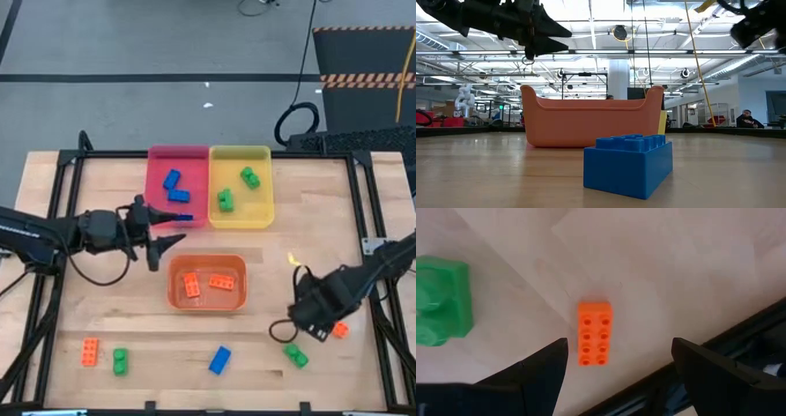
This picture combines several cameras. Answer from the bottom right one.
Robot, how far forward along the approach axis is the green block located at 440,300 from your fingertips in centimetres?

It's 3.5 centimetres.

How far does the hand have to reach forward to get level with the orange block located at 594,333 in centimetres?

About 6.2 centimetres along the axis.

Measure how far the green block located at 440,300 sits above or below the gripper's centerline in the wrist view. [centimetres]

Should be 1.6 centimetres up.

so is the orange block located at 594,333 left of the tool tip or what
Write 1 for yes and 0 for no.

1

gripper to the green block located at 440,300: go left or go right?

From what I can see, left.

